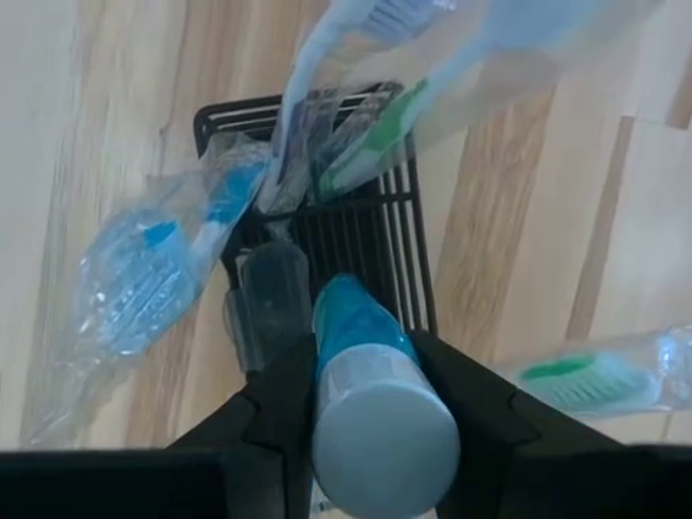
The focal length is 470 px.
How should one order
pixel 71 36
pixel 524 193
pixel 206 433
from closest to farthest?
pixel 206 433, pixel 71 36, pixel 524 193

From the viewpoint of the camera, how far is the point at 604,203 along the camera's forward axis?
28.7 cm

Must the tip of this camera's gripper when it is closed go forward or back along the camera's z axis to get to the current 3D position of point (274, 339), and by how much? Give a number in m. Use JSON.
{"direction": "forward", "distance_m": 0.066}

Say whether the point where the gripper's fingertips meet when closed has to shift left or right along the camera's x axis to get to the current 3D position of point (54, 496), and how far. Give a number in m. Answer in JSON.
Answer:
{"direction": "left", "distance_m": 0.027}

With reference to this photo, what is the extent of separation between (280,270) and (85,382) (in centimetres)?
16.4

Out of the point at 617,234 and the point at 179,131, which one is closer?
the point at 179,131

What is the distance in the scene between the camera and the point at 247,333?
174mm

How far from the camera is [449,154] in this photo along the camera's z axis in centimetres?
27.1

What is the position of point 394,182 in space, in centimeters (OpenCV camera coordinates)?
(2.6, -4.2, 25.9)

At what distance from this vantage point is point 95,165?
244 mm

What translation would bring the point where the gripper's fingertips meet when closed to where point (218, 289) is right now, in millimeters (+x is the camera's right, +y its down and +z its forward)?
(-77, -3, 151)

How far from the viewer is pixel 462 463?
0.239 feet

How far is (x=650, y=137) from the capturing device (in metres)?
0.285

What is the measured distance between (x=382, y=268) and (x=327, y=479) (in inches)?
7.54

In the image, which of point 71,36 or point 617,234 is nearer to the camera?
point 71,36

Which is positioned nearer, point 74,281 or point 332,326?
point 332,326

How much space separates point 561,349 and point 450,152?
0.461 ft

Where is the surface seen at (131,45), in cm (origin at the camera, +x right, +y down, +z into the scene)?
(-11.3, -11.3, 24.0)

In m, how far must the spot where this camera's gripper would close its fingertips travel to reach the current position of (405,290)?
0.165

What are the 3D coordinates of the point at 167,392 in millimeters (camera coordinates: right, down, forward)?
(-103, 77, 264)

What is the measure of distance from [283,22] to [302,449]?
24.0 centimetres

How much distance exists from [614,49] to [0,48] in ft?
1.106

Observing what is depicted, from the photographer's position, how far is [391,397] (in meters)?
0.068

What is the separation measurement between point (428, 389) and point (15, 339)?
26.7 centimetres

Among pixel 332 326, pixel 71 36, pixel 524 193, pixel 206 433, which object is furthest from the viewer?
pixel 524 193

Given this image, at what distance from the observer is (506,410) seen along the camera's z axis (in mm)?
69

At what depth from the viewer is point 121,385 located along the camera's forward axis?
260 mm
